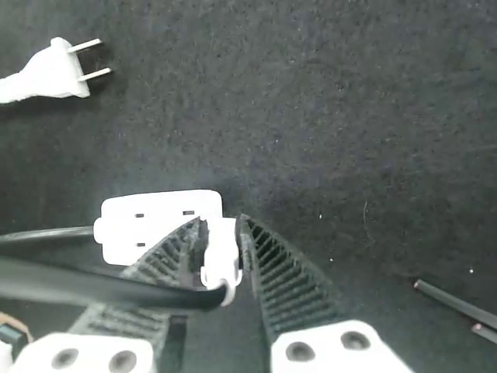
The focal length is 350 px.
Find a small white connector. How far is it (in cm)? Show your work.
Position in the image: (52, 74)
Edges: (52, 39), (56, 97)
Span in pixels = √((56 − 52)² + (97 − 39)²) = 58 px
Actual span ≈ 2.4 cm
Depth = focal length × actual span ÷ span in pixels = 350 × 2.4 ÷ 58 = 14.5 cm
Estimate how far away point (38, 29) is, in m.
0.16
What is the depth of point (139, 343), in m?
0.07
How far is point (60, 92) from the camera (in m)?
0.15
